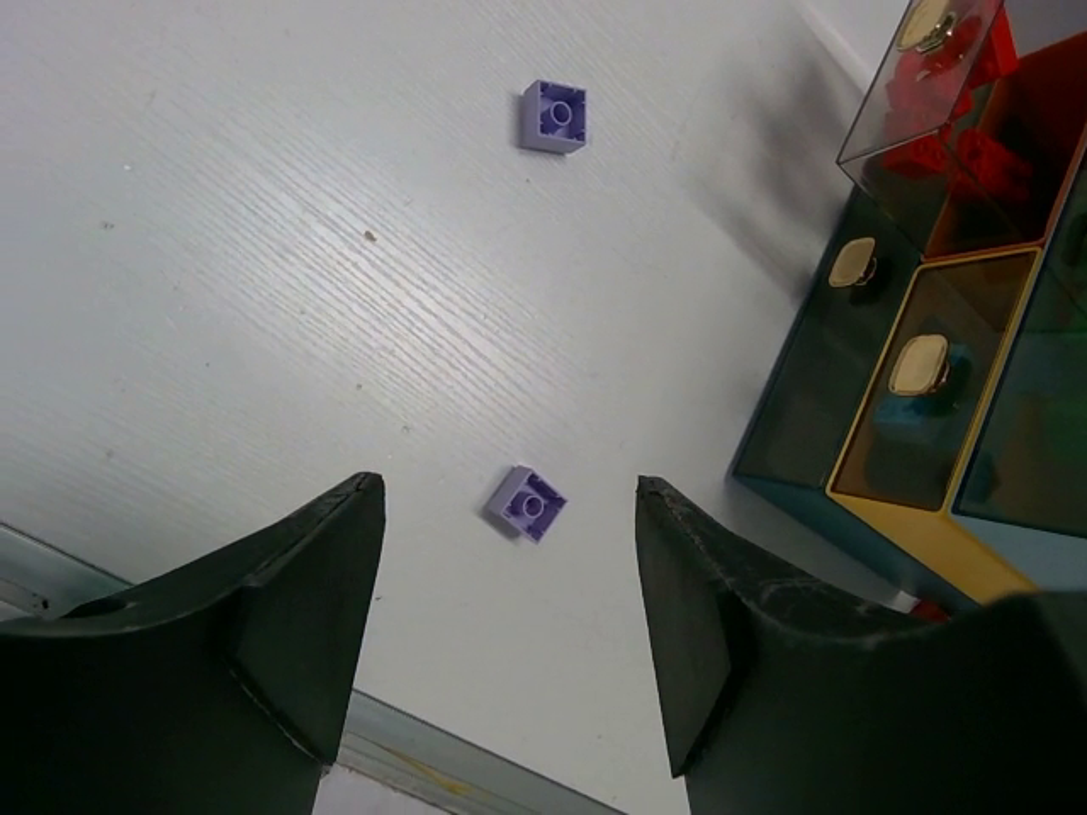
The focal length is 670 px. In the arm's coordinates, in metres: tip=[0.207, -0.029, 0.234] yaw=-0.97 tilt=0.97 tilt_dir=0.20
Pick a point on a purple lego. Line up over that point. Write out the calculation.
Purple lego: pixel (552, 109)
Spot straight below the gripper: (313, 439)
Gap right in the image ~ 0.129 m
Gap up in the image ~ 0.186 m
Image right, in the arm's axes = (cos(yaw), sin(yaw)) = (cos(-0.97), sin(-0.97)) = (0.565, -0.825)
Image up, in the arm's axes = (-sin(yaw), cos(yaw)) = (0.825, 0.565)
Move = gap right * image right + gap up * image up = 0.129 * (0.565, -0.825) + 0.186 * (0.825, 0.565) = (0.226, -0.001) m
Goal = tip + move = (0.207, -0.029) + (0.226, -0.001) = (0.433, -0.030) m
Length of the move = sqrt(0.226**2 + (-0.001)**2) = 0.226 m
Lined up to begin with (within 0.02 m)? 0.226 >= 0.02, so no
